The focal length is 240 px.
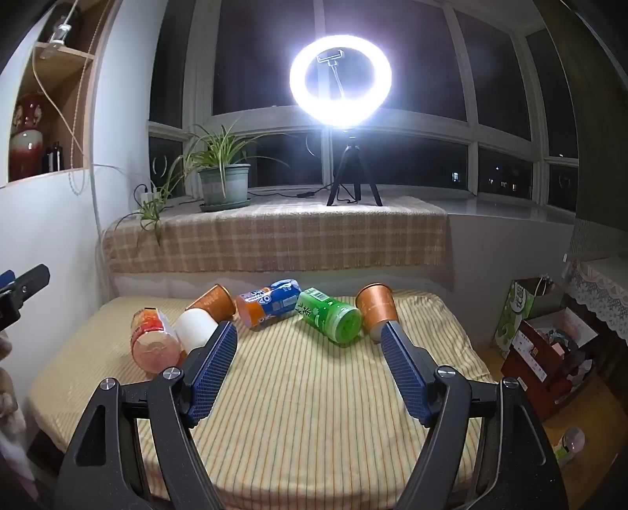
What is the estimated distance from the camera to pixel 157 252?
0.53m

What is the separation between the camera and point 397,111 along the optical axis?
3.480 feet

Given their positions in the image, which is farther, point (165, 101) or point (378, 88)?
point (165, 101)

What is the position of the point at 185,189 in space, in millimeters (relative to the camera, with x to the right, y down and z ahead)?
(-674, -385, 1145)

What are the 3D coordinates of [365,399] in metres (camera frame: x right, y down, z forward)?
(0.072, 0.179, 0.270)

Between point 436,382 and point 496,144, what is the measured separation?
1.69 m

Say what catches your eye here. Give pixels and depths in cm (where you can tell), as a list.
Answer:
- green cup [330,320]: 36.9 cm
- potted plant [224,184]
- checked cloth [275,239]: 51.3 cm
- orange cup [377,308]: 37.1 cm
- blue-orange cup [271,304]: 43.4 cm
- tripod [354,157]: 53.6 cm

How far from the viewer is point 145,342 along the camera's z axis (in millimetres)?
277

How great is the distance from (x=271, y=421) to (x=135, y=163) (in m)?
0.89

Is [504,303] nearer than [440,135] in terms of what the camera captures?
Yes

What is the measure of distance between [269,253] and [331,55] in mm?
525

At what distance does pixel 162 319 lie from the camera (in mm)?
332

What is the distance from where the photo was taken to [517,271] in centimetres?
53.2

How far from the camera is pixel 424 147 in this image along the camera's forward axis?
1144 mm

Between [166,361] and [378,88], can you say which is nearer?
[166,361]

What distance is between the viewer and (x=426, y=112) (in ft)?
3.50

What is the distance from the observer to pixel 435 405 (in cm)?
6.1

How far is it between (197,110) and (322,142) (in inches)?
28.24
